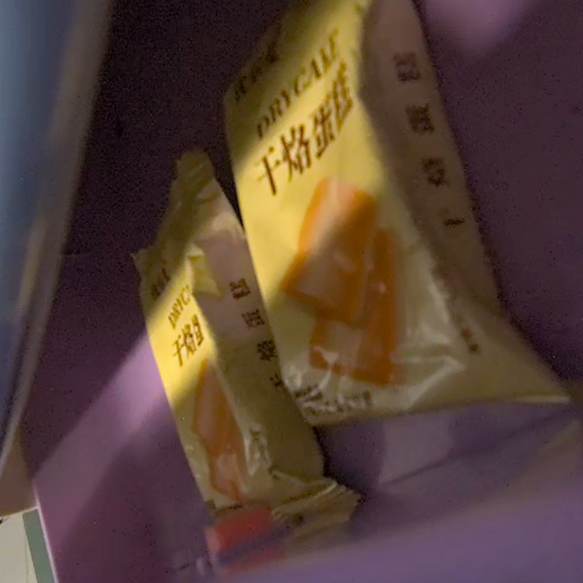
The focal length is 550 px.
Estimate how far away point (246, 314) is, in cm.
13.2
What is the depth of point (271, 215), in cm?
11.0
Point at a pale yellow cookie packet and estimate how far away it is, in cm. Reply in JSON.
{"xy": [398, 337], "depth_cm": 9.4}
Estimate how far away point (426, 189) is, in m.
0.090
